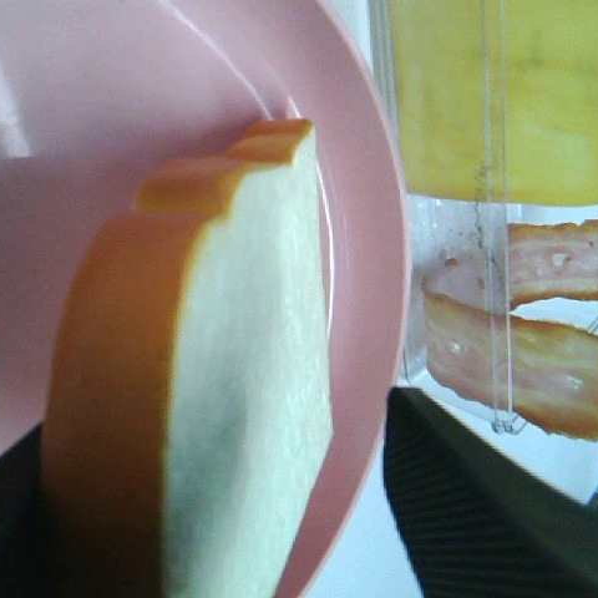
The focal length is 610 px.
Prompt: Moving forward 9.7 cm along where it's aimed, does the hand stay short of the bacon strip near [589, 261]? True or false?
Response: True

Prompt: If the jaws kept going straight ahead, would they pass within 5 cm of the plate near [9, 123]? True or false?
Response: False

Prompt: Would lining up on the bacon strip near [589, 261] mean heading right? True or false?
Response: True

